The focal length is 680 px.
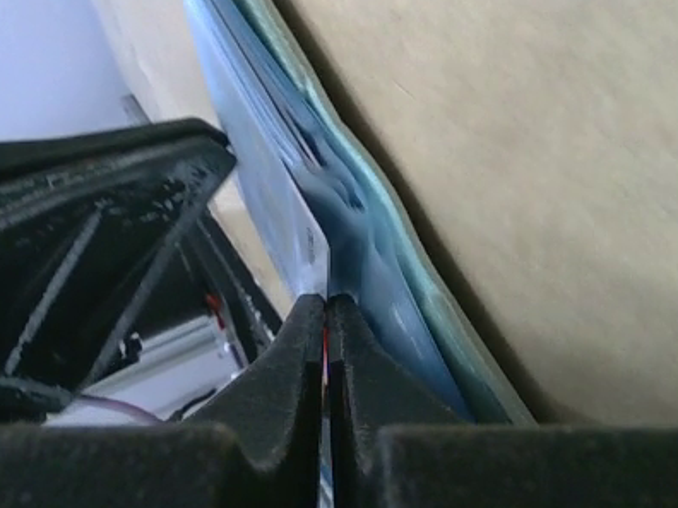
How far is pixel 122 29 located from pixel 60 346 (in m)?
0.34

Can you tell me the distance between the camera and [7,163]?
6.46 inches

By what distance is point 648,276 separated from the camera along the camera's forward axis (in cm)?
6.4

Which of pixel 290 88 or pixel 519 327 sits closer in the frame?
pixel 519 327

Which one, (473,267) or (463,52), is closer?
(463,52)

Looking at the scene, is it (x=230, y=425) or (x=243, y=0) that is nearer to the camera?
(x=230, y=425)

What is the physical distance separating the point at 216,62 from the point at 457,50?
0.283ft

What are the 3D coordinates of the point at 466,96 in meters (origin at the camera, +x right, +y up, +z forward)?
(0.015, 0.019, 0.081)

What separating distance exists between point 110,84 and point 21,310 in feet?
1.87

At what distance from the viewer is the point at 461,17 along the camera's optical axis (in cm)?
7.5

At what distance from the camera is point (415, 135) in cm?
9.8

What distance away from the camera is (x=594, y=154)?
0.209ft

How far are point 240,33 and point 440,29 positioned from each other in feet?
0.22

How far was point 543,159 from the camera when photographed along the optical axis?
7.1 cm

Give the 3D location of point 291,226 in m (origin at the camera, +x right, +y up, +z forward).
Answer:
(-0.011, 0.006, 0.154)

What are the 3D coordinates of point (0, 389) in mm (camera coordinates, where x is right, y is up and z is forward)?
(-87, -35, 171)

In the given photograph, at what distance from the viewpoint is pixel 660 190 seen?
0.190 ft

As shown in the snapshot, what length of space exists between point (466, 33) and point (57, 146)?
12.7cm

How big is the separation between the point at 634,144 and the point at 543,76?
0.01 metres

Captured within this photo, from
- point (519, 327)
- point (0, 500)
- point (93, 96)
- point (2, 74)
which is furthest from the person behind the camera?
point (93, 96)

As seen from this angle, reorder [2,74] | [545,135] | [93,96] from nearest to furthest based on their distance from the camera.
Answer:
[545,135], [2,74], [93,96]

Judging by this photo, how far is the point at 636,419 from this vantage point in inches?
2.99

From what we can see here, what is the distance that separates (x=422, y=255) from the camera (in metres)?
0.11
